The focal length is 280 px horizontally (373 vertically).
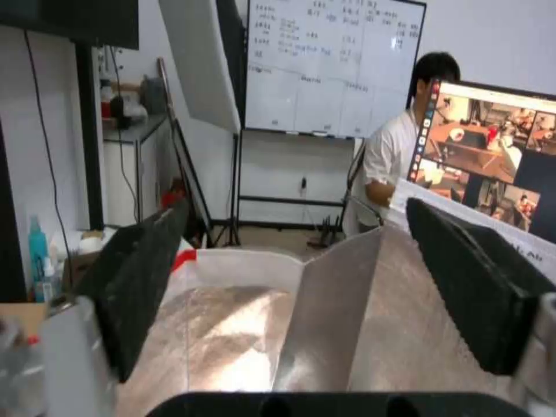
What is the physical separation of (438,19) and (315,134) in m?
1.366

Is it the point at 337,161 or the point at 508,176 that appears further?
the point at 337,161

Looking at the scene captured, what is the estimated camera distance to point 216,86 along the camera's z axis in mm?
1451

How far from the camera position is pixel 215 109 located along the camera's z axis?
157.9 centimetres

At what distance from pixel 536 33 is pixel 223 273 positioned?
12.428 feet

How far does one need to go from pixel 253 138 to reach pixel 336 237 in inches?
45.95

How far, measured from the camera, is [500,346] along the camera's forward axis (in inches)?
3.00

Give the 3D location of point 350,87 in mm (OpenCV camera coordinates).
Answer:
(667, -830, 2633)

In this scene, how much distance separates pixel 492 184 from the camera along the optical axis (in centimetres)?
97.4

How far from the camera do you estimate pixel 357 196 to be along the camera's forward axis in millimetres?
1842

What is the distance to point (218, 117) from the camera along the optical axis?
1.599 metres

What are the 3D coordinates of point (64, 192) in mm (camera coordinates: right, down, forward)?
(-813, -37, 1061)

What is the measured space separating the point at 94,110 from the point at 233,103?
0.613 m

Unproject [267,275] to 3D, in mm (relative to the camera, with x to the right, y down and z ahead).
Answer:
(-10, 48, 262)

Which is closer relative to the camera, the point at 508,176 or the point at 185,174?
the point at 508,176

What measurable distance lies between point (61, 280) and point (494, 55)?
3.584 meters

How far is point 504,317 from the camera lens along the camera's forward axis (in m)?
0.074

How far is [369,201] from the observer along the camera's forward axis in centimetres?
173.3

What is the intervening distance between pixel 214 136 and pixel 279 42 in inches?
34.15

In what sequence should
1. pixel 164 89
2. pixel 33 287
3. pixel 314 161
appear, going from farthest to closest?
pixel 314 161
pixel 164 89
pixel 33 287

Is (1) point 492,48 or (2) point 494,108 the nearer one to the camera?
(2) point 494,108

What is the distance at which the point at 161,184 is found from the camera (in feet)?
7.841

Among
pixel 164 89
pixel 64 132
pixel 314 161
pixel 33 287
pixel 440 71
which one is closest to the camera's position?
pixel 33 287
